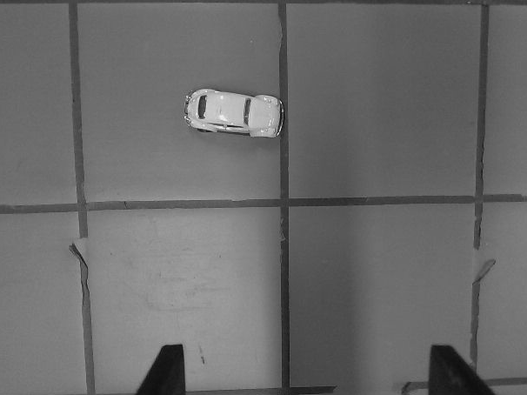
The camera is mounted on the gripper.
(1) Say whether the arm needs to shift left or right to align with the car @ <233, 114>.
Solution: Left.
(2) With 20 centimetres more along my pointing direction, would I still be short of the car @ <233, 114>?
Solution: Yes.
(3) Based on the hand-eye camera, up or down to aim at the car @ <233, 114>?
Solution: Up.
